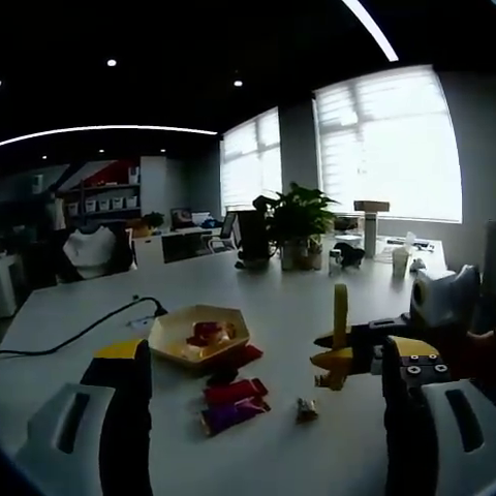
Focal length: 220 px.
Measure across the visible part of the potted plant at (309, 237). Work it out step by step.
True size ~ 34.0 cm
Opposite edges: (289, 192), (321, 262)
Size in pixels = sqrt((321 - 289)**2 + (262 - 192)**2) = 77 px
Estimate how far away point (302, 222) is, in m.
0.89
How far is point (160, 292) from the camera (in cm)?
65.2
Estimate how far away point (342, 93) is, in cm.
209.7
